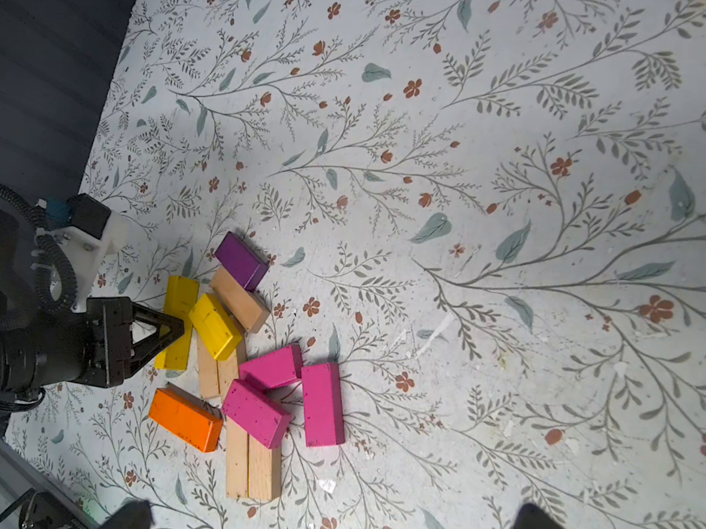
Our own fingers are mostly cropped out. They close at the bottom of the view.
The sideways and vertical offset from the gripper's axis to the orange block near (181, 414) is 0.152 metres to the left and 0.187 metres down.
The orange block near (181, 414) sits 0.344 metres from the gripper's fingertips.
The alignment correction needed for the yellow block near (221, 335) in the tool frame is 0.106 metres to the left and 0.108 metres down.
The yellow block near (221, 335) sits 0.296 metres from the gripper's fingertips.
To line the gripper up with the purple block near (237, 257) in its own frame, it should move 0.098 metres to the left and 0.059 metres down.
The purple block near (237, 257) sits 0.333 metres from the gripper's fingertips.
